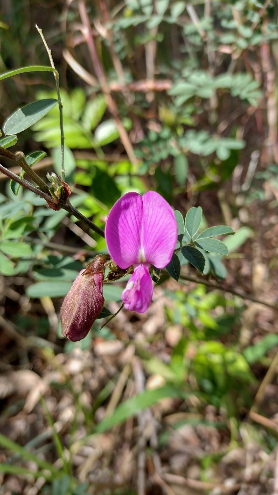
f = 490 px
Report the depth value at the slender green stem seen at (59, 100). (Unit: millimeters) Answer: Close to 127mm.
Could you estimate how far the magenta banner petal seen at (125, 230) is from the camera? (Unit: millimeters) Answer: 127mm from the camera.
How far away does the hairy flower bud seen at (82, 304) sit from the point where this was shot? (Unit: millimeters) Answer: The depth is 123mm.
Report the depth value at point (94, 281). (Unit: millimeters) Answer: Maybe 126mm.
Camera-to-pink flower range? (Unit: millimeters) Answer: 130mm or so.
